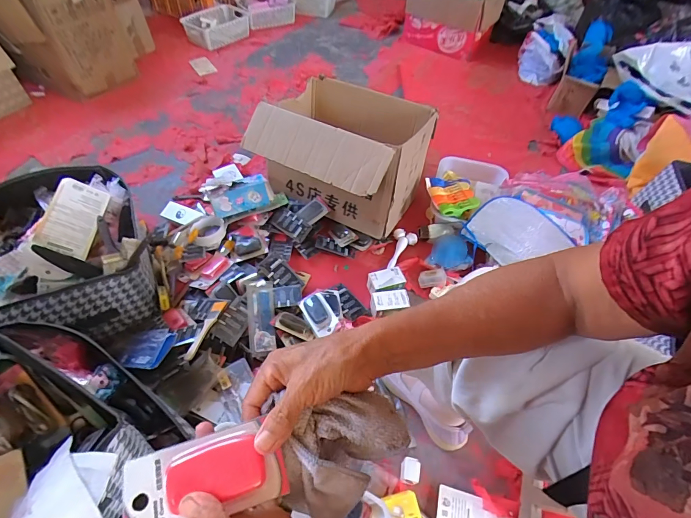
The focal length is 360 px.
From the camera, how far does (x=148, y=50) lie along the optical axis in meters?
1.567

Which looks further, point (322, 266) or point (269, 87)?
point (269, 87)

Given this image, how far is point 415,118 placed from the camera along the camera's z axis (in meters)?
1.042

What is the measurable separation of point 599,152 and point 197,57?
1652mm

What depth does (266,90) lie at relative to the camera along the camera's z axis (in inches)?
56.48

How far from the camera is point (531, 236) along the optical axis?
0.927 meters

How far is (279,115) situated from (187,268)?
42.6cm

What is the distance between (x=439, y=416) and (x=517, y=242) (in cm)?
50.2

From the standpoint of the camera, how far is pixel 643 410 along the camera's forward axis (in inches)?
9.03

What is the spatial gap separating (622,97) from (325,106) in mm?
1127

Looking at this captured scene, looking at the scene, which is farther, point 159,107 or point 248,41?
point 248,41

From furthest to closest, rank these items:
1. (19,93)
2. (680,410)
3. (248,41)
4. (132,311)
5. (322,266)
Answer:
1. (248,41)
2. (19,93)
3. (322,266)
4. (132,311)
5. (680,410)

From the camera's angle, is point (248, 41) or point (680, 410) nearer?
point (680, 410)

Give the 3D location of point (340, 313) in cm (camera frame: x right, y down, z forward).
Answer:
(-1.2, 12.3, 81.5)

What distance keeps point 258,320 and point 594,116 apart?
4.846 ft

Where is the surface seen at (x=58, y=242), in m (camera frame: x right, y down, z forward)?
(-0.556, -0.031, 0.699)

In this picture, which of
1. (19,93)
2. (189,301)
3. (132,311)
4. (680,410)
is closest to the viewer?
(680,410)

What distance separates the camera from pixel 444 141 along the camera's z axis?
125.3 centimetres

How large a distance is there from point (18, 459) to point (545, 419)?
605 millimetres

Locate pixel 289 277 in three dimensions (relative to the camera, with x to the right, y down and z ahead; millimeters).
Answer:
(-134, 45, 857)

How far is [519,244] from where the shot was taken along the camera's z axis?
0.917 metres

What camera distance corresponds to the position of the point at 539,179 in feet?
3.622

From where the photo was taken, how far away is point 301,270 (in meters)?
0.941
